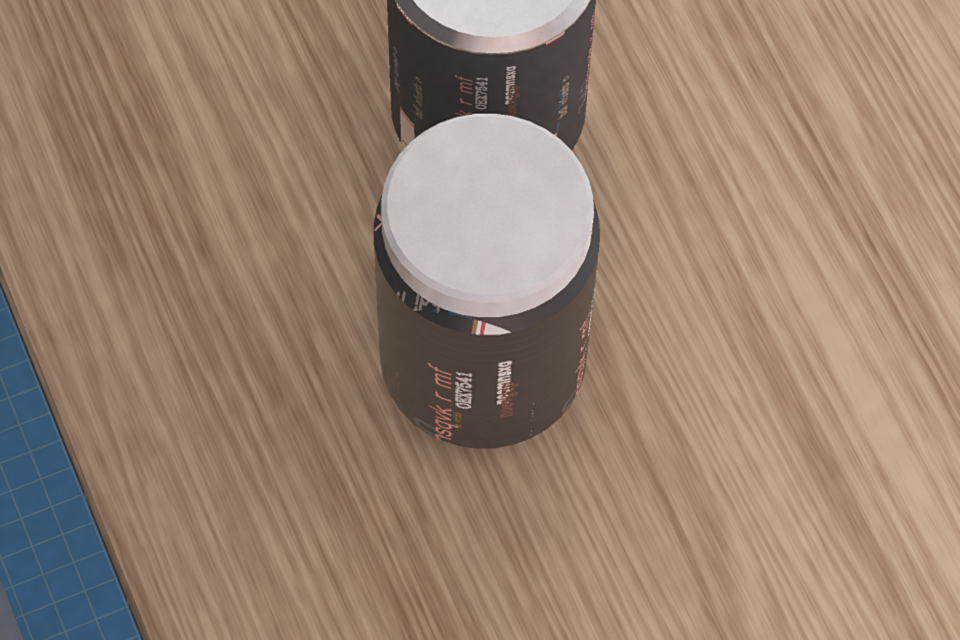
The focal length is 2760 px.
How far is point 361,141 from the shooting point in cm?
104.6

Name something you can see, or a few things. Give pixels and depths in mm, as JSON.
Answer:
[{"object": "jar", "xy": [485, 279], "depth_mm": 884}]

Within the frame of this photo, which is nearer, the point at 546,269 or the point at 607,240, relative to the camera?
the point at 546,269

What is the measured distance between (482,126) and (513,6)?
0.187 ft

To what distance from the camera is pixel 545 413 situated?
975 millimetres

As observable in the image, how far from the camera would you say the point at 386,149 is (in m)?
1.044

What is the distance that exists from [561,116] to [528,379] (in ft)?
0.374

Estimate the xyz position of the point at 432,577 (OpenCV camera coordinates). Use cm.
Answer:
(-1.7, 9.1, 97.2)

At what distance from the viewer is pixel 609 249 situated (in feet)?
3.371

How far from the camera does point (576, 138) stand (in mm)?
1036

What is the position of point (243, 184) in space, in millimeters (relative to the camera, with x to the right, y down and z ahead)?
(-89, -51, 1037)

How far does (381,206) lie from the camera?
897 millimetres

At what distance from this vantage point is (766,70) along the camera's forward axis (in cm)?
106.1

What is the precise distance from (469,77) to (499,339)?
106 millimetres

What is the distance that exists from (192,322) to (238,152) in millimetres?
72

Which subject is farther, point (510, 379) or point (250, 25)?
point (250, 25)

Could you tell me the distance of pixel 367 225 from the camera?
103.1 cm

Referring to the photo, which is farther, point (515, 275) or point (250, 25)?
point (250, 25)
